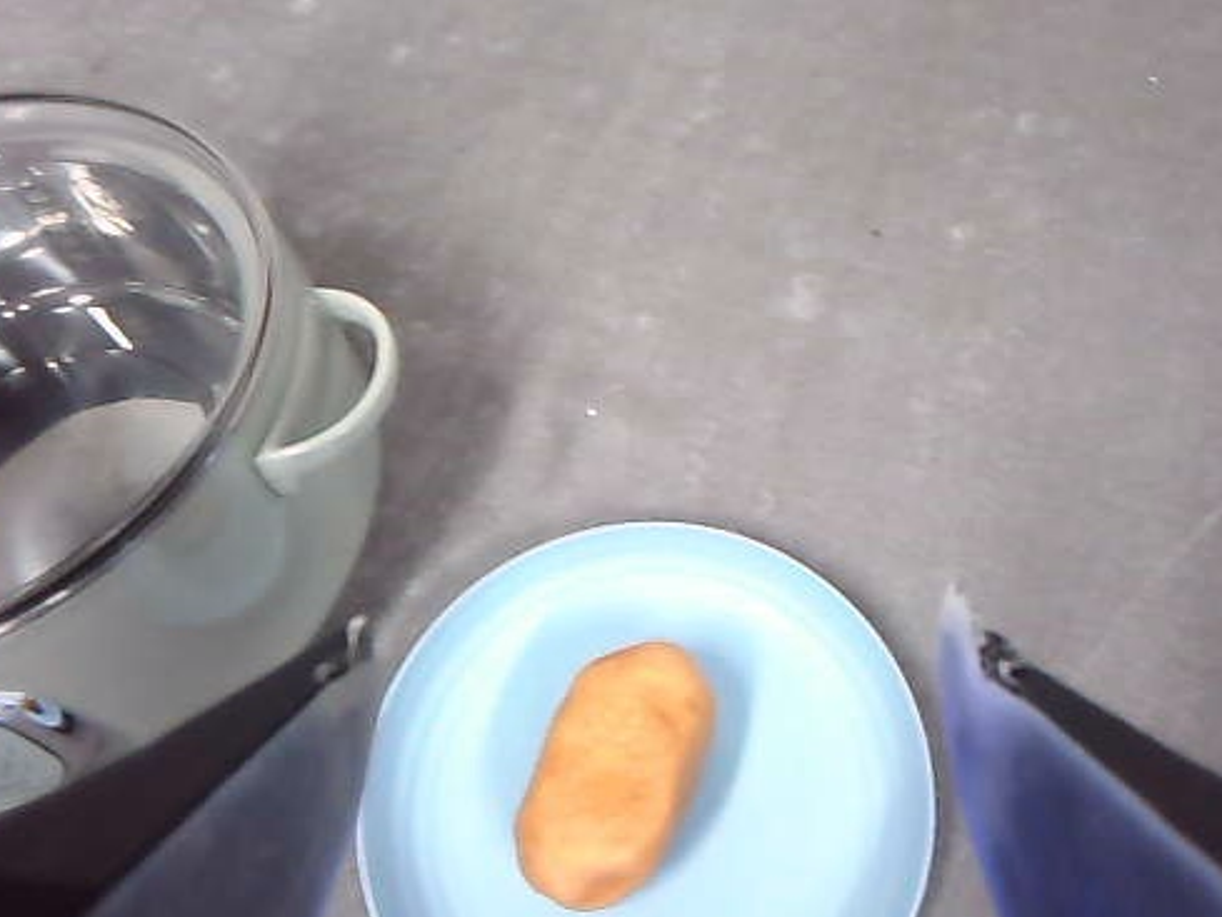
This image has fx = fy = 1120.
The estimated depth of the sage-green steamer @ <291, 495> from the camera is 15 in.
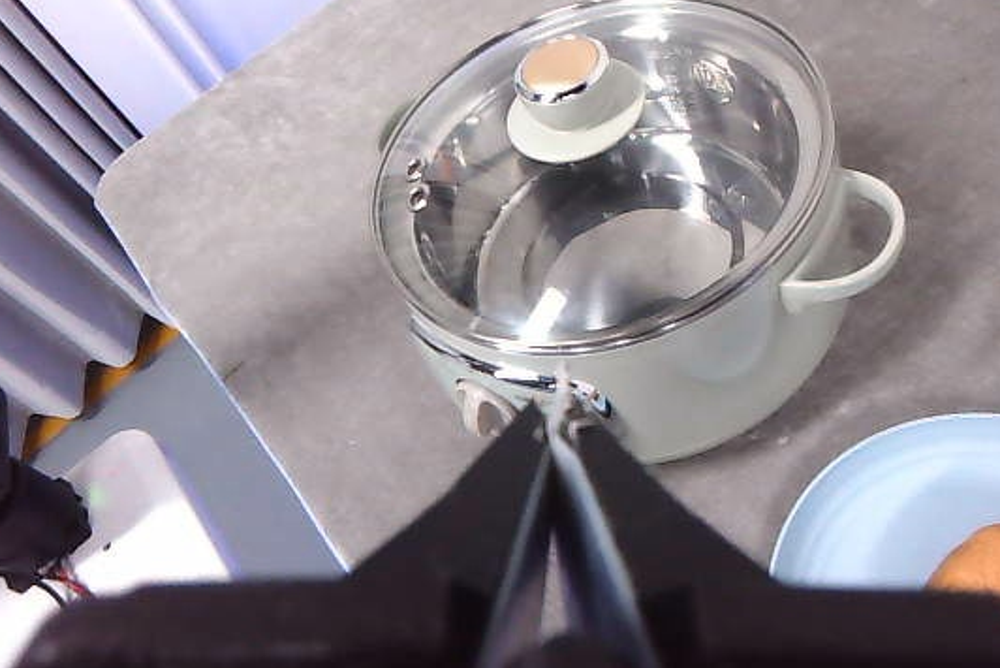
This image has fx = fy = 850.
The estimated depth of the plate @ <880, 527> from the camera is 16 in.
